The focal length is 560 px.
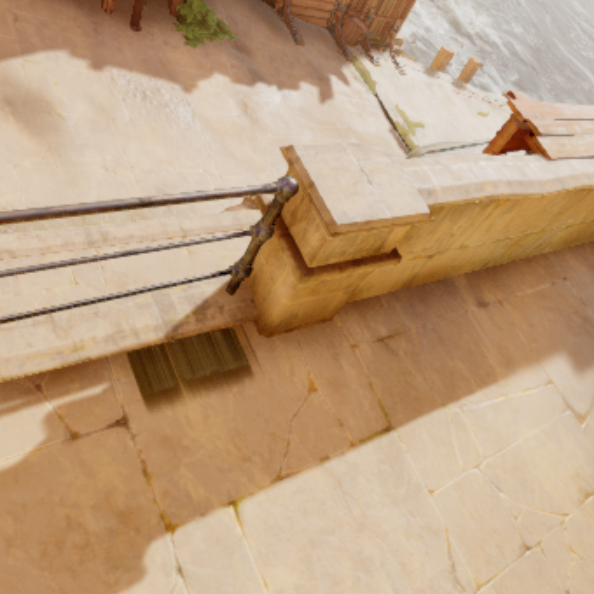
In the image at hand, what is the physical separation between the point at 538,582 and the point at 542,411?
119 cm

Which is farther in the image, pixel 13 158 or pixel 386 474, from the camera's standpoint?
pixel 13 158

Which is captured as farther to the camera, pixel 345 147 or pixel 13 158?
pixel 13 158

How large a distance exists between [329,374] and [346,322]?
1.42 feet

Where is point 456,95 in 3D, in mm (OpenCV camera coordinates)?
(5989, -7552, 19737)

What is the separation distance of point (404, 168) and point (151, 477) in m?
2.03

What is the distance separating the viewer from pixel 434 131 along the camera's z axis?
654 inches

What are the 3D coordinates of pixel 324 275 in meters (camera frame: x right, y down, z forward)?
(0.16, -0.12, 2.91)

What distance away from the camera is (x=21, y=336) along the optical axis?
2915 mm

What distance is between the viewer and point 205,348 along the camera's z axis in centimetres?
334

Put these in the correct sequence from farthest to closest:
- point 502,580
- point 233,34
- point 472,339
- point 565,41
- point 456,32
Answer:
point 565,41 > point 456,32 > point 233,34 > point 472,339 > point 502,580

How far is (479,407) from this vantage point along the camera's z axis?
3.78 meters

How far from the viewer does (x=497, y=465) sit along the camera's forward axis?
3573 mm

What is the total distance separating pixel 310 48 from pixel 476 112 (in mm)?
7882

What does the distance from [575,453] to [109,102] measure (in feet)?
32.1

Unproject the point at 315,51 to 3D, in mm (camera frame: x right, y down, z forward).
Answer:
(579, -6836, 15305)

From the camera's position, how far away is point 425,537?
10.3 ft

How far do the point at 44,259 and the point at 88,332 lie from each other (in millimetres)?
4651

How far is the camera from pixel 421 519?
10.5 feet

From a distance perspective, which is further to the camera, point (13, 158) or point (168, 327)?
point (13, 158)

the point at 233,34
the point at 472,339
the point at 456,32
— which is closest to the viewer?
the point at 472,339

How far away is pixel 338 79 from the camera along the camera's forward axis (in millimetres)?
14996

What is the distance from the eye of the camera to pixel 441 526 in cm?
322
